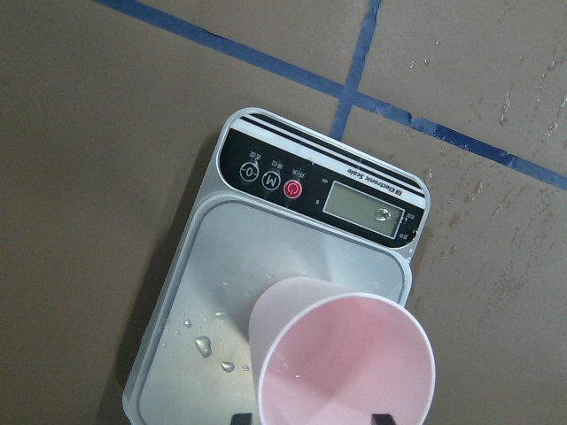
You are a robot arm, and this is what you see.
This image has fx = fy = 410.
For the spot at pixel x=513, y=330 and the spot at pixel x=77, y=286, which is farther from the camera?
the spot at pixel x=513, y=330
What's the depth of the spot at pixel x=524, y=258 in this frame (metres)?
0.324 metres
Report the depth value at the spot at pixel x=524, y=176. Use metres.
0.318 metres
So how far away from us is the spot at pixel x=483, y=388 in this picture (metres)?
0.324 metres
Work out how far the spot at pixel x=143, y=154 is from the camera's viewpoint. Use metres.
0.255 metres
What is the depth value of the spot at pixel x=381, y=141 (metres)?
0.290 metres
